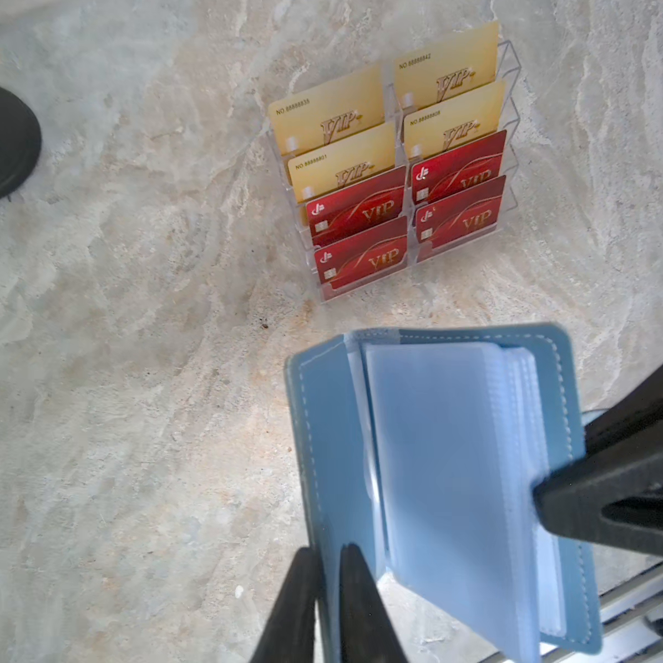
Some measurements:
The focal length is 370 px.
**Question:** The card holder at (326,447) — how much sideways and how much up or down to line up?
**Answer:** Right by 0.001 metres / up by 0.015 metres

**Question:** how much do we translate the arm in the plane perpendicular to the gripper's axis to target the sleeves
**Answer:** Right by 0.038 metres / up by 0.007 metres

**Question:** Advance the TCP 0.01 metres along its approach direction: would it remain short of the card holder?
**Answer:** Yes

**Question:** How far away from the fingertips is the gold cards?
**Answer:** 0.282 metres

